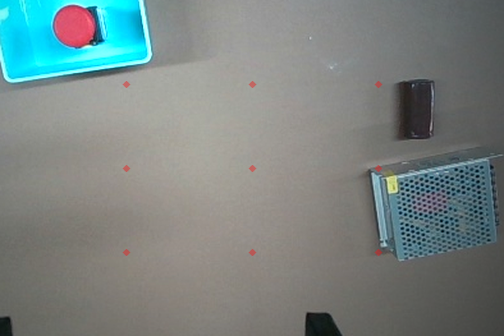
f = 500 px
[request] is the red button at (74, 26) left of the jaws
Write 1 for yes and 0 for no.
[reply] 1
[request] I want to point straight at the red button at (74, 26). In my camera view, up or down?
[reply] up
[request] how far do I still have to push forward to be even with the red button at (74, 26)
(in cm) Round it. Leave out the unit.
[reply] 30
